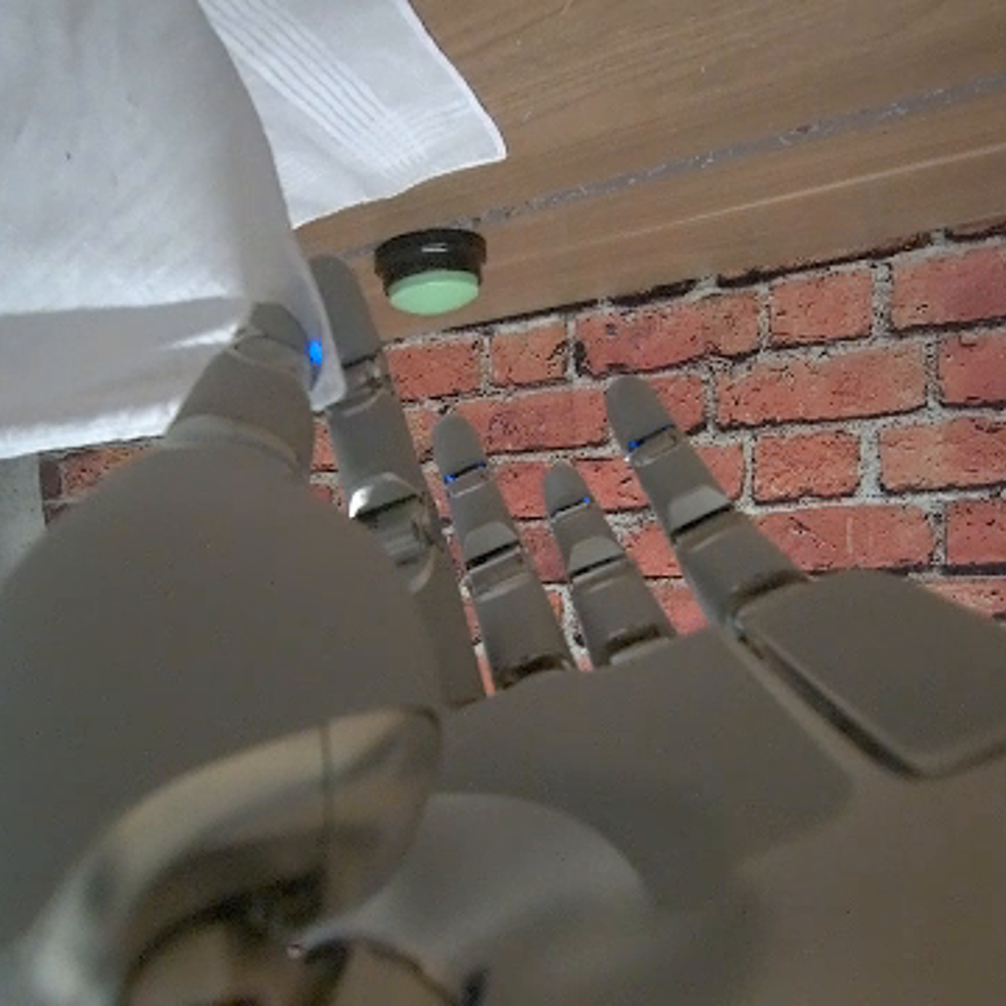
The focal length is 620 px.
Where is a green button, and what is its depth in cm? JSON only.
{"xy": [440, 292], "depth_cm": 46.5}
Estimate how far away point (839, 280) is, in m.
0.60
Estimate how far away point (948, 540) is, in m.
0.58
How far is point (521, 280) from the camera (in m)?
0.57
